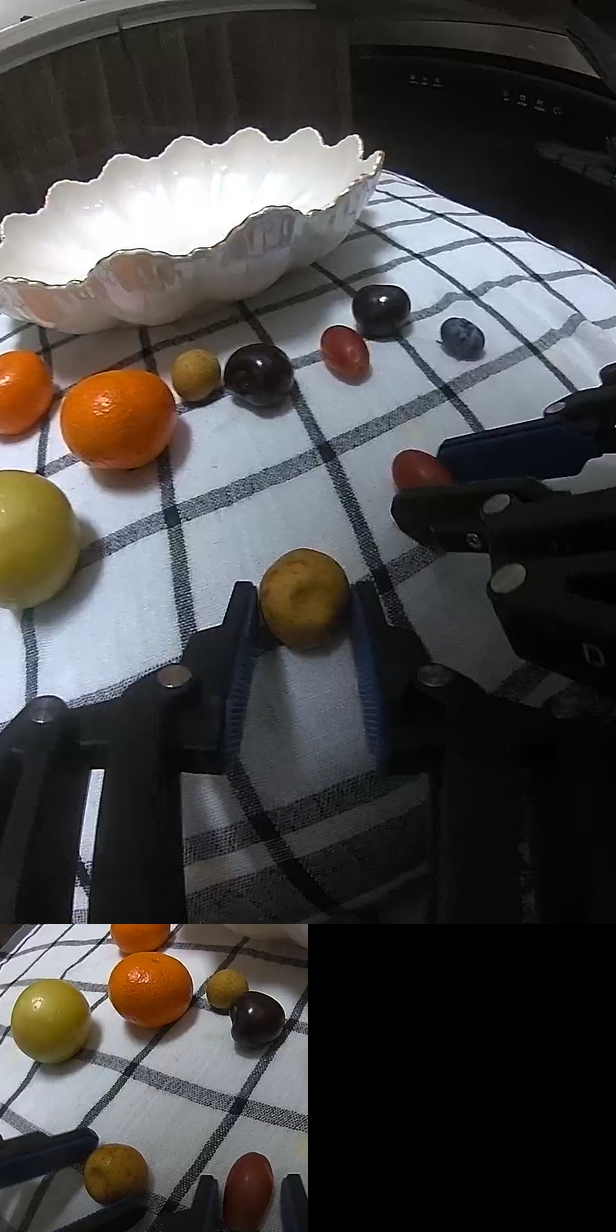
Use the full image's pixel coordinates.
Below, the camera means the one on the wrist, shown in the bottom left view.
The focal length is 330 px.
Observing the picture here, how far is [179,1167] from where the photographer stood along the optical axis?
0.137m

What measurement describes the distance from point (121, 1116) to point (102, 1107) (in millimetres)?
13

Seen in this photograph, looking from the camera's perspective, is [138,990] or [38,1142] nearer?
[38,1142]

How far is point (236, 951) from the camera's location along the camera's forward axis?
20.8 centimetres

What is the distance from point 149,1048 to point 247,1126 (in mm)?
71

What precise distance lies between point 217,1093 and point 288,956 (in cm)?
11.0

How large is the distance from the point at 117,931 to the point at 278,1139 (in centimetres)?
18.3

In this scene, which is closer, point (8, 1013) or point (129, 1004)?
point (129, 1004)

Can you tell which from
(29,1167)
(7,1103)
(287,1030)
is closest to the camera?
(29,1167)

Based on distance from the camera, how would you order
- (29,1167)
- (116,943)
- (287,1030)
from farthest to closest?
1. (116,943)
2. (287,1030)
3. (29,1167)

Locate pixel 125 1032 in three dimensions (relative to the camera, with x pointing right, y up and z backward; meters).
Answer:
(-0.017, 0.026, -0.194)

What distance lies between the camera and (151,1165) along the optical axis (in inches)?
5.61

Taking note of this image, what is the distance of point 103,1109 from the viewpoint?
0.168 m

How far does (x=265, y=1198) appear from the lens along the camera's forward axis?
10.8cm

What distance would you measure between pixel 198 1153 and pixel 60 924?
292 mm

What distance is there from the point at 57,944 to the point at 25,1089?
0.536 ft

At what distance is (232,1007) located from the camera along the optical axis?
158 millimetres

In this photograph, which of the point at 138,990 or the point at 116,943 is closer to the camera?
the point at 138,990

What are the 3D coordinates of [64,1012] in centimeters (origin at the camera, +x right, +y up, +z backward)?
(-4.9, 3.4, -17.1)

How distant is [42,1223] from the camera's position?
5.72 inches

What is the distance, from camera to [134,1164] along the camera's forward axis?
12.8 centimetres

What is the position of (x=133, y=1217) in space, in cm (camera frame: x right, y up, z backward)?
(-1.0, -5.4, -12.3)

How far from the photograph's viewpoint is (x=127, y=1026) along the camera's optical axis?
197 millimetres
